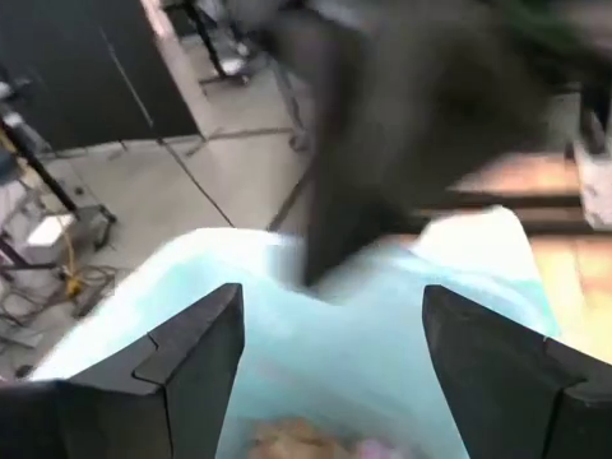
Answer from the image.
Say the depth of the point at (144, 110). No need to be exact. Approx. 3.27 m
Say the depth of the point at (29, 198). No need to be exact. Approx. 2.69 m
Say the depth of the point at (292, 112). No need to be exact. Approx. 2.63 m
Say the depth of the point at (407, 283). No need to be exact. Approx. 0.19 m
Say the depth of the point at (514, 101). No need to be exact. Approx. 0.09 m
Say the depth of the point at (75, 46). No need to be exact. Approx. 2.98 m
